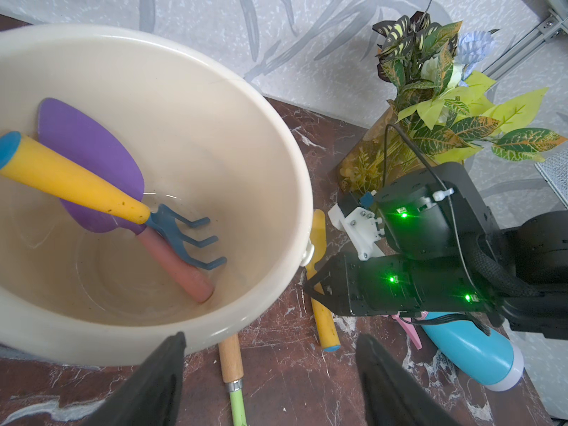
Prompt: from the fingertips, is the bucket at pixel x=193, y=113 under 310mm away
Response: Yes.

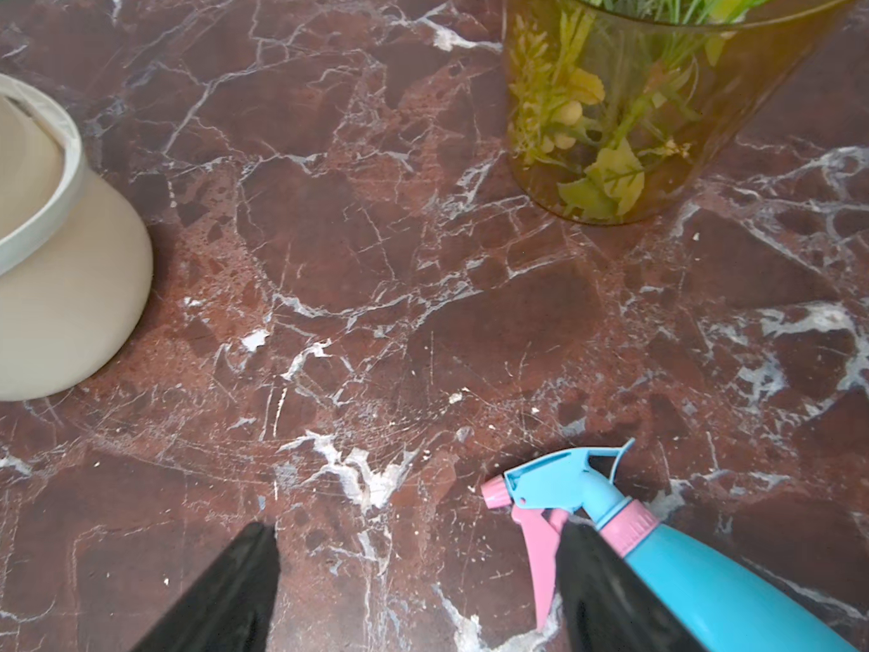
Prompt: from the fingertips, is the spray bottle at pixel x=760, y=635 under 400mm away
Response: Yes.

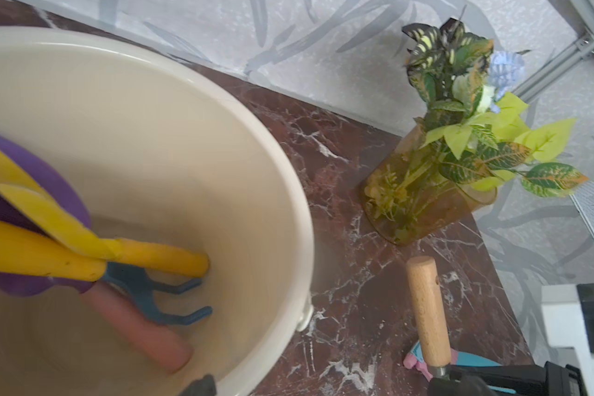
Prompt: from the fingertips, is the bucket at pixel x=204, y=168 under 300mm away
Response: Yes.

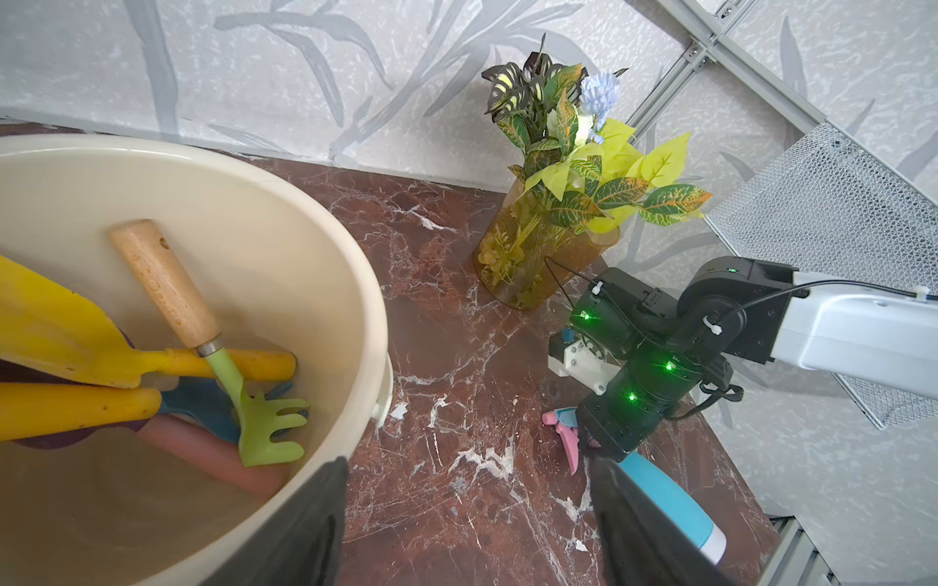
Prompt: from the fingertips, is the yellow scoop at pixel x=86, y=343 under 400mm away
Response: Yes.

